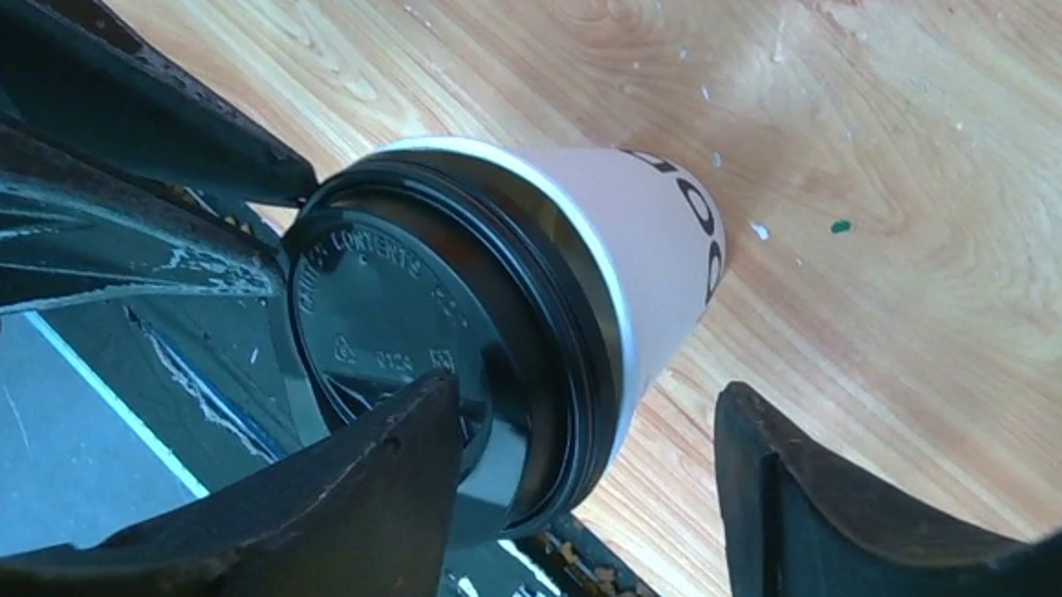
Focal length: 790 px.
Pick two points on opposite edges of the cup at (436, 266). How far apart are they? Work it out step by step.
Actual size ≈ 8.1 cm
Edge pixels: (320, 189), (639, 401)
Size in the image = √((639 − 320)² + (401 − 189)²) = 383 px
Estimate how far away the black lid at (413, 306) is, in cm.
16.1
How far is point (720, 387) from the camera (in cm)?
27.1
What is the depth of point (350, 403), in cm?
17.6
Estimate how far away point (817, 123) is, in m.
0.235
